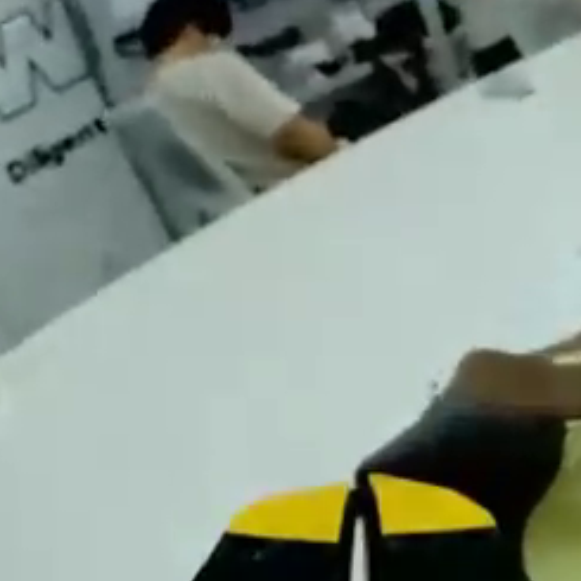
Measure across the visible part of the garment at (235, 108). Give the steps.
Actual size ≈ 21.6 cm
Endpoints: (201, 151), (263, 76)
Apparent size = √((263 - 201)² + (151 - 76)²) = 97 px
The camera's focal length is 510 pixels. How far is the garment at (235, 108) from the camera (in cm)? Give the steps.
Depth = focal length × actual size / apparent size = 510 × 21.6 / 97 = 113.6 cm
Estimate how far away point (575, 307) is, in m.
0.389
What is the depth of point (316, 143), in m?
1.138
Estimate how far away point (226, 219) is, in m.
0.849
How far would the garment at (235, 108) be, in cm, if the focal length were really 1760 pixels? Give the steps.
Depth = focal length × actual size / apparent size = 1760 × 21.6 / 97 = 391.9 cm
